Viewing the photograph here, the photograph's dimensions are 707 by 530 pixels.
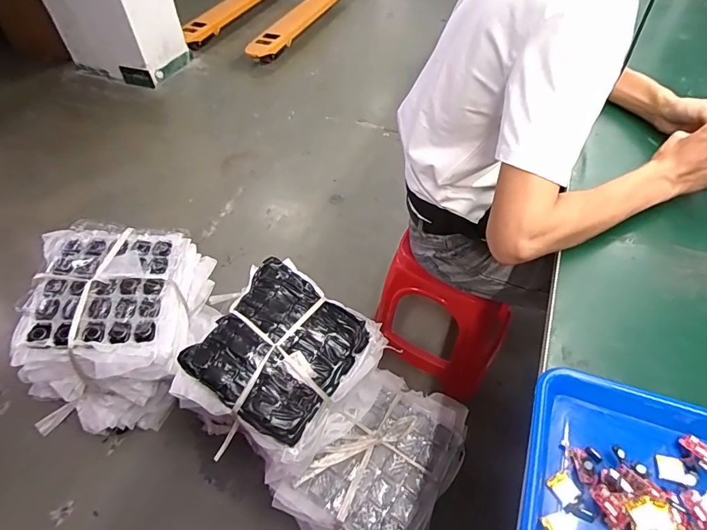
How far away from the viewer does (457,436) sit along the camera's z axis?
0.877m

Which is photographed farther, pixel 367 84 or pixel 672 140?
pixel 367 84

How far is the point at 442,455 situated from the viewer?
851mm

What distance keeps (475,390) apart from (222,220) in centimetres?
120.0

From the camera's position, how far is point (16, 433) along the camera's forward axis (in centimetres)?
120.1

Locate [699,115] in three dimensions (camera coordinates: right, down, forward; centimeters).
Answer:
(51.7, -22.4, 63.0)

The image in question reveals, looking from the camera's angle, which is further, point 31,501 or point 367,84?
point 367,84

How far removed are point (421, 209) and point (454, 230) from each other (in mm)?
75

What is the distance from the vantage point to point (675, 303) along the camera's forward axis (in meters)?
0.505

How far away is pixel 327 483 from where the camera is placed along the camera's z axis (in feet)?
2.710

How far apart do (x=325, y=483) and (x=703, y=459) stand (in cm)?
63.8

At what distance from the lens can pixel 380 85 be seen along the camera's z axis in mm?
2289

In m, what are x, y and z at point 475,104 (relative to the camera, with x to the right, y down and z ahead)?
(0.175, -0.231, 0.607)

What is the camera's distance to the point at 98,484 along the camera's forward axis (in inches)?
44.86

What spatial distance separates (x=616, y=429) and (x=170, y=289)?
872mm

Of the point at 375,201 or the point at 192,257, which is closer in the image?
the point at 192,257

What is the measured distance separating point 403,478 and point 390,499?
0.151 ft

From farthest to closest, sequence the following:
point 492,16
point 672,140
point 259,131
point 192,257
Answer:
point 259,131 → point 192,257 → point 672,140 → point 492,16

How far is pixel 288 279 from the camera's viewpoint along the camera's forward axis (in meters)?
0.869

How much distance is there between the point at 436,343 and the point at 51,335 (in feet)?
3.089

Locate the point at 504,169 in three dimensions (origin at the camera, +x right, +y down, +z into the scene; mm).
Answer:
(187, -118, 521)

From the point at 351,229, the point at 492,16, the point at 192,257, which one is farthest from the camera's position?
the point at 351,229

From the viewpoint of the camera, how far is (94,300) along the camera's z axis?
91.2cm
